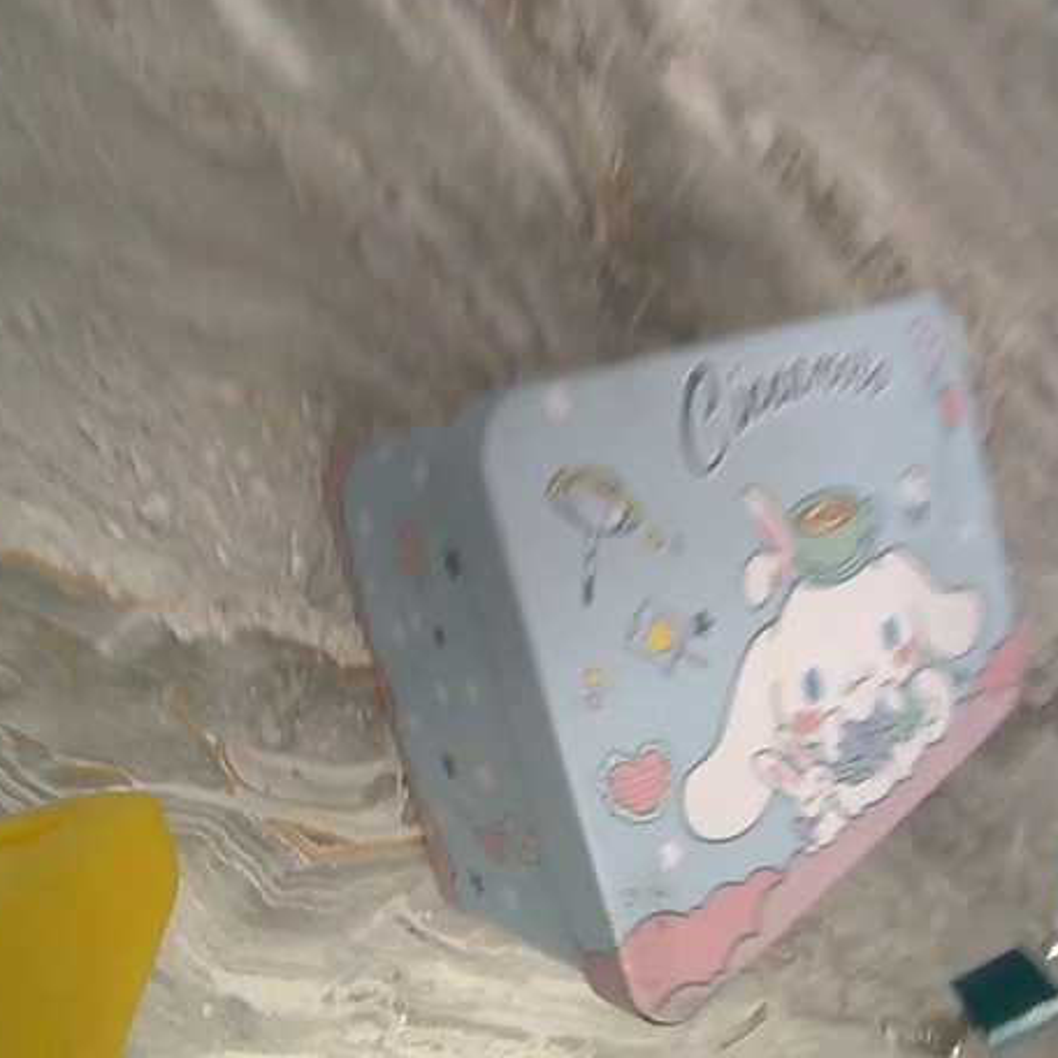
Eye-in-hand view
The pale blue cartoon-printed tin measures one hundred twenty-seven millimetres across.
